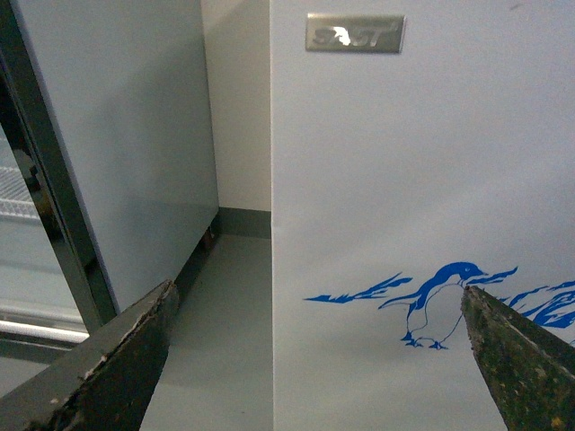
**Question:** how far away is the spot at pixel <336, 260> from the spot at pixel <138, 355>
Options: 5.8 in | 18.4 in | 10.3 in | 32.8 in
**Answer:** 10.3 in

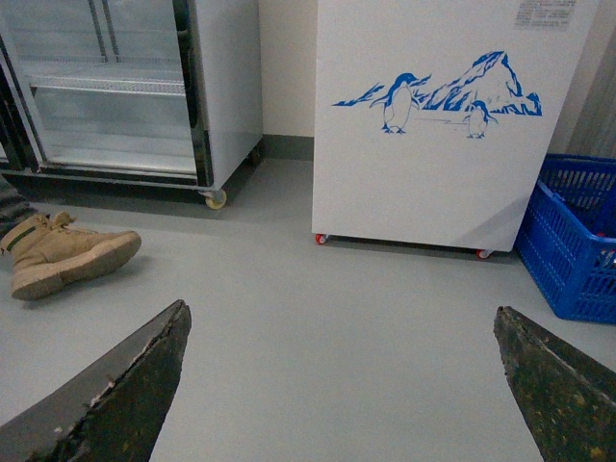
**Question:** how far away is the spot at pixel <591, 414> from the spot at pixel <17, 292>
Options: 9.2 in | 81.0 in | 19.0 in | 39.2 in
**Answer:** 39.2 in

